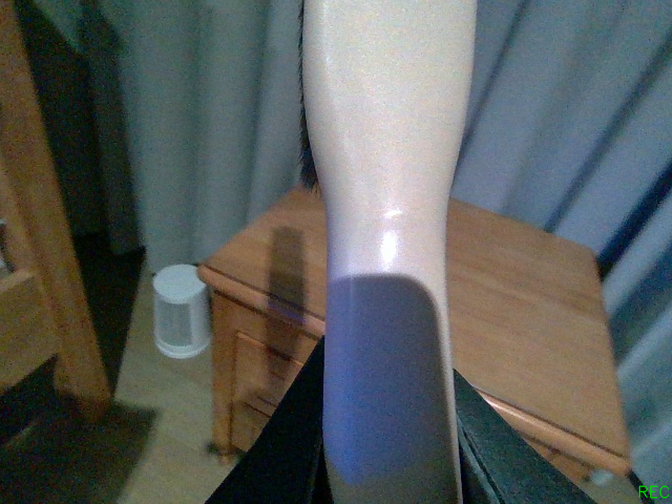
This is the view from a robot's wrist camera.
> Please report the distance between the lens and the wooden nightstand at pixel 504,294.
The wooden nightstand at pixel 504,294 is at a depth of 21.3 inches.
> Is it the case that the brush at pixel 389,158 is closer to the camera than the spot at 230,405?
yes
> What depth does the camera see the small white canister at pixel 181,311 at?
Along the camera's viewing axis, the small white canister at pixel 181,311 is 28.9 inches out.
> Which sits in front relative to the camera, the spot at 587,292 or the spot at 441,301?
Between the spot at 441,301 and the spot at 587,292, the nearer to the camera turns out to be the spot at 441,301.
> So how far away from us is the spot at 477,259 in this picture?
The camera is separated from the spot at 477,259 by 23.4 inches.
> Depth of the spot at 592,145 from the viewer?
Measured from the camera, the spot at 592,145 is 24.9 inches away.
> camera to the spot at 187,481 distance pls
Relative to the camera, the spot at 187,481 sits at a depth of 24.8 inches.
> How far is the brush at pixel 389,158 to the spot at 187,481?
From the brush at pixel 389,158 to the spot at 187,481 it is 27.5 inches.
